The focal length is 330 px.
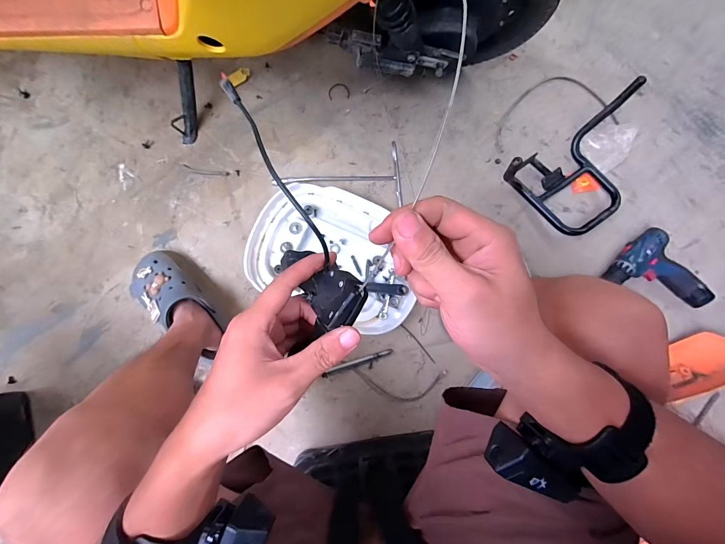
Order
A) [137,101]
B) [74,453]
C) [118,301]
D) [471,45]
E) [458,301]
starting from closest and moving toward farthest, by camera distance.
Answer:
[458,301], [74,453], [471,45], [118,301], [137,101]

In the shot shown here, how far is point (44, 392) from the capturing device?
0.651 m

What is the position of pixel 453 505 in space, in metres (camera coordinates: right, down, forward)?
(0.092, 0.235, 0.336)

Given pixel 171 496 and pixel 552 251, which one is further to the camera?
pixel 552 251

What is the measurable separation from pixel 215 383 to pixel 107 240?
0.672 metres

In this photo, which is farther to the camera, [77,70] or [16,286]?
[77,70]

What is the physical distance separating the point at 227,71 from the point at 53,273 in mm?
577

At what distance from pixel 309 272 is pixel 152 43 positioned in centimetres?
58.6

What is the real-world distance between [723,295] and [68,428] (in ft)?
3.875

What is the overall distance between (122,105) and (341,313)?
84.4cm

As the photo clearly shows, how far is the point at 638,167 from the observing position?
30.88 inches

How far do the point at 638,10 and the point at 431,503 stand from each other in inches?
49.00

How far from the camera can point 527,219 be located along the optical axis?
752 mm

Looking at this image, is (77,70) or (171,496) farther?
(77,70)

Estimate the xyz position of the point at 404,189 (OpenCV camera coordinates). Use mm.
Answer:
(95, -185, 752)

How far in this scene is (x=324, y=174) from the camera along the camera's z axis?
2.478 ft

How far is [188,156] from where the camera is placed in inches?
29.52

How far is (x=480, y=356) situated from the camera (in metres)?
0.188

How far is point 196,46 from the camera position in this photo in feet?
1.829

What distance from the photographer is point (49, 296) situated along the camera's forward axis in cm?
67.1

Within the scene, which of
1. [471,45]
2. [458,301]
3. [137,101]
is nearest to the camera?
[458,301]

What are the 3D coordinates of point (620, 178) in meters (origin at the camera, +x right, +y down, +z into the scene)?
(0.605, -0.219, 0.782)

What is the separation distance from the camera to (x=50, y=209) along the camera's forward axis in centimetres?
70.8
